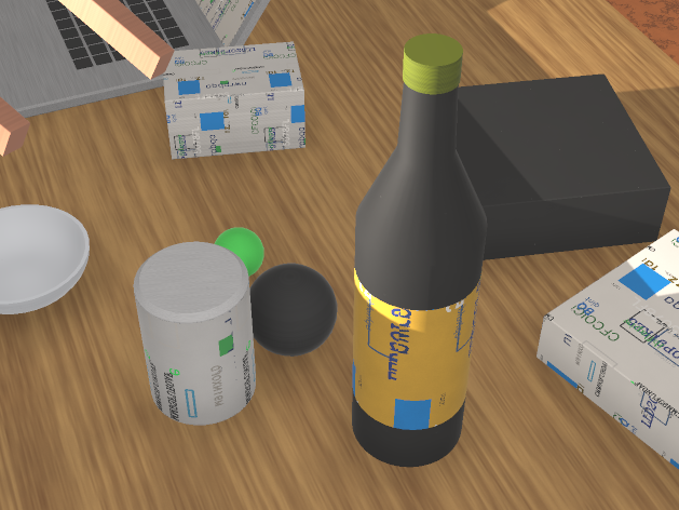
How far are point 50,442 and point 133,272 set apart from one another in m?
0.169

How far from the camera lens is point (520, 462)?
2.467ft

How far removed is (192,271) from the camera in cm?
72.6

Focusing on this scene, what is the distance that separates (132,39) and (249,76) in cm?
54.0

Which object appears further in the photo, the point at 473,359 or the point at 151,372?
the point at 473,359

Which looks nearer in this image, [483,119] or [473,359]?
[473,359]

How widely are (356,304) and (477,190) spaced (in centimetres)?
22.4

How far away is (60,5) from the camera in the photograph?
45.23 inches

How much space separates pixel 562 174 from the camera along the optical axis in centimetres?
88.3

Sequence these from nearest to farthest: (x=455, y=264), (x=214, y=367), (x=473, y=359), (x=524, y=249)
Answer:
(x=455, y=264)
(x=214, y=367)
(x=473, y=359)
(x=524, y=249)

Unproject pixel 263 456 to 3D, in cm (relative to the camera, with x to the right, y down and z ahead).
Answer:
(-5.1, 13.5, 75.5)

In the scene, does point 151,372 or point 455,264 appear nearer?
point 455,264

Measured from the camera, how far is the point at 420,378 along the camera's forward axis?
68.7 centimetres

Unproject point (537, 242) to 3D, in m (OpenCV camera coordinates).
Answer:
(0.156, -0.010, 0.890)

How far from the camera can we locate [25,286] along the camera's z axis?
866mm

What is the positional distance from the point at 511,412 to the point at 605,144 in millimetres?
255

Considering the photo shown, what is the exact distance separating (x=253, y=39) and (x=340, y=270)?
1.130 ft

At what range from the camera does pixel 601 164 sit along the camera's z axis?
2.926ft

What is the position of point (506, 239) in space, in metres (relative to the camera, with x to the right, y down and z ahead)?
(0.131, -0.012, 0.882)

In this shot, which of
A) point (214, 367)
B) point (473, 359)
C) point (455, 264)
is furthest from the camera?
point (473, 359)

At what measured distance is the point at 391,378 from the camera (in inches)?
27.24

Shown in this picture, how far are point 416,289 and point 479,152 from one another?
294 mm

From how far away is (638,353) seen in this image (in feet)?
2.505
